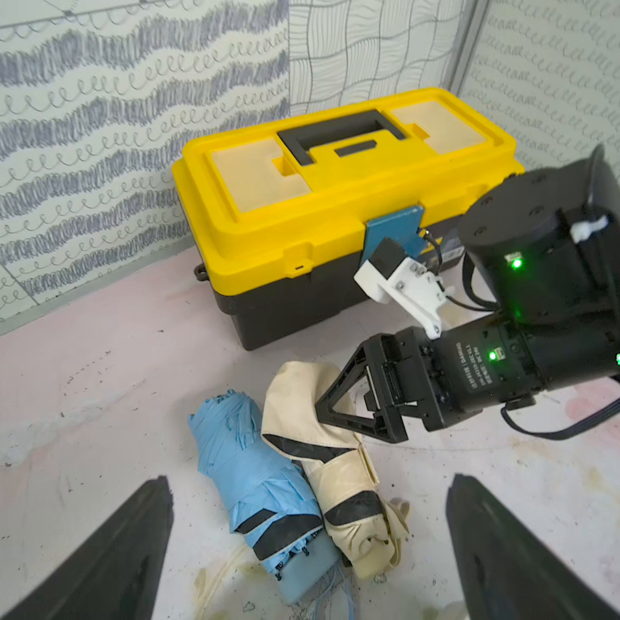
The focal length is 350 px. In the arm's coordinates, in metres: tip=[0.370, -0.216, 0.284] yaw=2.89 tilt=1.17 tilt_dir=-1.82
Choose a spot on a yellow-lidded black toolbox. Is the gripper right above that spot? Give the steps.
Yellow-lidded black toolbox: pixel (297, 190)
Going straight down, the gripper lands at: (313, 573)
Offset right in the picture ≈ -0.011 m
Offset up in the picture ≈ 0.252 m
Picture right, in the arm's axes = (cos(yaw), sin(yaw)) = (cos(2.89), sin(2.89)) = (-0.969, 0.249)
Picture up, in the arm's axes = (-sin(yaw), cos(yaw)) = (-0.249, -0.969)
Move = offset right * picture right + offset up * picture up = -0.011 * (-0.969, 0.249) + 0.252 * (-0.249, -0.969) = (-0.052, -0.247) m
Target = tip + move = (0.370, -0.216) + (-0.052, -0.247) = (0.318, -0.463) m
Distance to move = sqrt((-0.052)^2 + (-0.247)^2) = 0.252 m
Lined up (within 0.02 m)? 0.252 >= 0.02, so no
